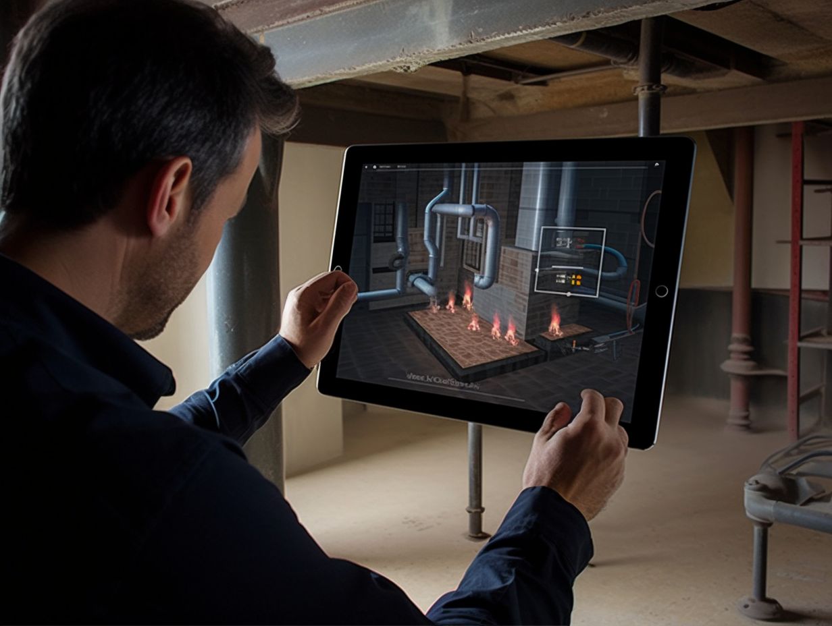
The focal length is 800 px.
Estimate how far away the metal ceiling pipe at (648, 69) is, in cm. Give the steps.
Opposite edges: (650, 18), (650, 136)
Physical size ≈ 39.0 cm
Size in pixels = 136 - 18 = 118 px
Depth = focal length · physical size / size in pixels = 800 · 39.0 / 118 = 264.4 cm
